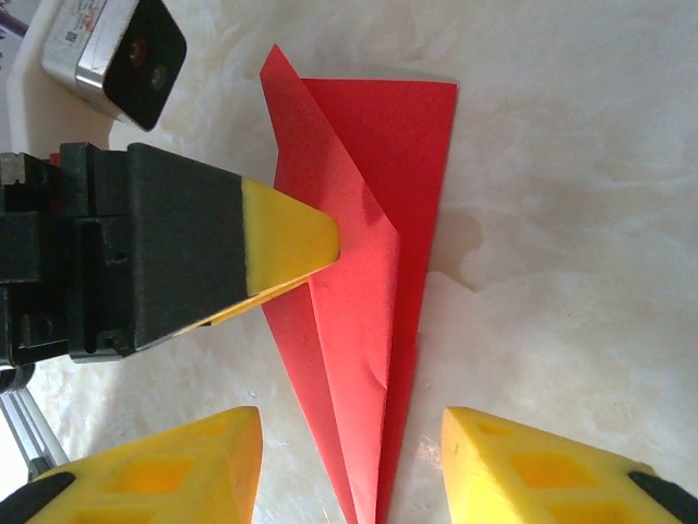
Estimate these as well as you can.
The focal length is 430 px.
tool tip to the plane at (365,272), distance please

Roughly 3.2 inches

